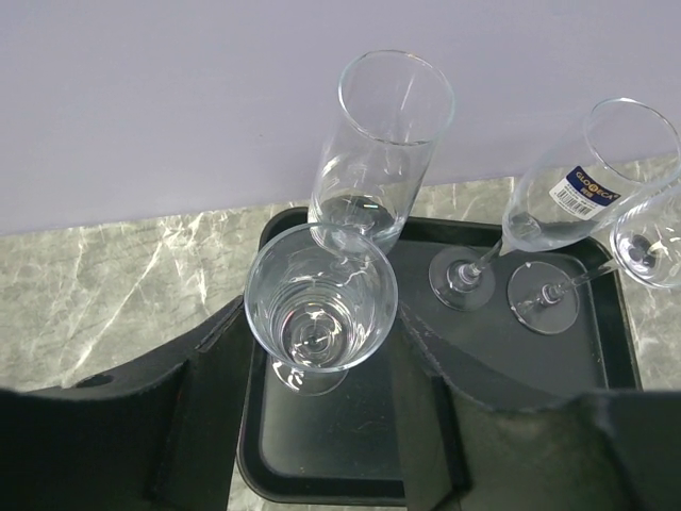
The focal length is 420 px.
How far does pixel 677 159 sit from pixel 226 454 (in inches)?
9.23

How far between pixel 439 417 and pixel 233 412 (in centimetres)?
6.5

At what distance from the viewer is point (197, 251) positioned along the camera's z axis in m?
0.383

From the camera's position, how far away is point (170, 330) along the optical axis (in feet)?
1.169

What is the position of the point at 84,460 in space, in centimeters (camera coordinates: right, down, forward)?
(-3.2, 2.6, 5.3)

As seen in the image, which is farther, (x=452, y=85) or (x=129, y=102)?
(x=452, y=85)

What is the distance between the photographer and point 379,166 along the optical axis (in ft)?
0.581

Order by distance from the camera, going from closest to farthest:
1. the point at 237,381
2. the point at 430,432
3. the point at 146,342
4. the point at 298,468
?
the point at 430,432
the point at 237,381
the point at 298,468
the point at 146,342

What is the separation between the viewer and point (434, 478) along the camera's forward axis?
0.230ft

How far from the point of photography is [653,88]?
0.358m

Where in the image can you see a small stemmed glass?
(320, 303)

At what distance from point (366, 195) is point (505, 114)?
21.6 centimetres

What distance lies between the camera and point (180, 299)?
36.6cm

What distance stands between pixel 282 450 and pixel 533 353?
9.51 inches

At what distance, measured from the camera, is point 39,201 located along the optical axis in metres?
0.337

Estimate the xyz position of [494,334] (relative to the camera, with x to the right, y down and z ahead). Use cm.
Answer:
(14.5, 7.1, 38.7)

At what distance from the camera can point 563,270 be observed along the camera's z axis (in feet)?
1.369

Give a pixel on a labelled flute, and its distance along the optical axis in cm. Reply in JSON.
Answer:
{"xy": [580, 181], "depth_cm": 20.6}

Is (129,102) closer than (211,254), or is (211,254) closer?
(129,102)
